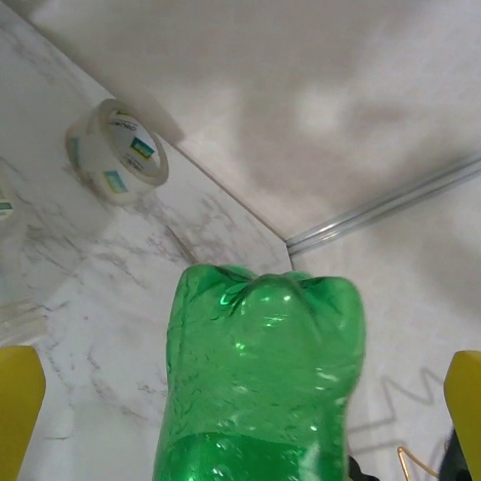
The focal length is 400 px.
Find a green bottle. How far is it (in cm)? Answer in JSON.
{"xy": [265, 351], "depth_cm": 12.7}
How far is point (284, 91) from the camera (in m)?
0.564
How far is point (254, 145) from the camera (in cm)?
64.3
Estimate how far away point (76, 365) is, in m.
0.304
